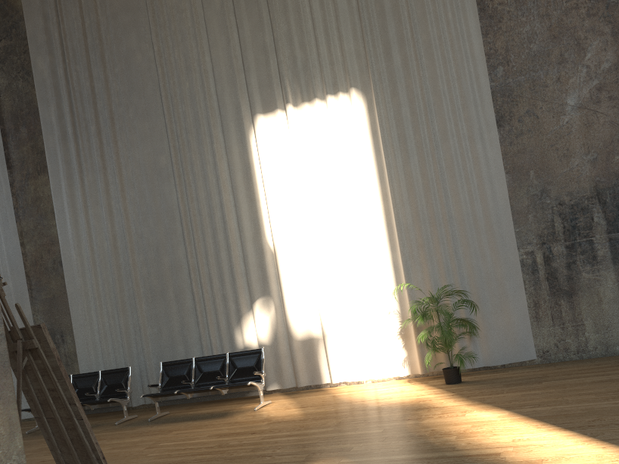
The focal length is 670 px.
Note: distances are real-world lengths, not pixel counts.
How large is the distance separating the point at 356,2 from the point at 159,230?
4.76 meters

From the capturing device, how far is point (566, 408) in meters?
6.27

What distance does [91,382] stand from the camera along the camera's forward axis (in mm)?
10763

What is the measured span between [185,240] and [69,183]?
262cm

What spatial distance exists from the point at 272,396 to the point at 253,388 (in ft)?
1.24

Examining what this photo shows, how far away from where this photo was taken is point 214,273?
10.9 meters

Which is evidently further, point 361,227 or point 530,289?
point 361,227

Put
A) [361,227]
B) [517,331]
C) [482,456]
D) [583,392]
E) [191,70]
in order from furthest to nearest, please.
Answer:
[191,70], [361,227], [517,331], [583,392], [482,456]

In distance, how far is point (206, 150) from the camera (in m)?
11.0

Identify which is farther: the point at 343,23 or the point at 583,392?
the point at 343,23

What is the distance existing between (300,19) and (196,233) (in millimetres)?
3715

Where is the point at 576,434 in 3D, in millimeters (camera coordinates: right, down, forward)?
(2165, 1639, 5293)

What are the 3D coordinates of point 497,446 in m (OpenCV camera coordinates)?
(1.53, 1.74, 5.27)

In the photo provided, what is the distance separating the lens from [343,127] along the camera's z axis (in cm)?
1027

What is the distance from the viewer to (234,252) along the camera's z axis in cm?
1078

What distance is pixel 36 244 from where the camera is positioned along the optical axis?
12.4 meters

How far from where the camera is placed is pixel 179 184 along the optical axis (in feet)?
36.6

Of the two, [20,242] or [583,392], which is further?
[20,242]

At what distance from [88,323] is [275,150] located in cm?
460

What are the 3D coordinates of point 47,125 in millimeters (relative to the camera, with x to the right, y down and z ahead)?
(-4725, -1900, 12165)

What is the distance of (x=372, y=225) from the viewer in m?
10.0

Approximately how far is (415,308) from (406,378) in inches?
57.6

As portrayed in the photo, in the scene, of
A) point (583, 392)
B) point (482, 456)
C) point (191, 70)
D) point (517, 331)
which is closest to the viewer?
point (482, 456)
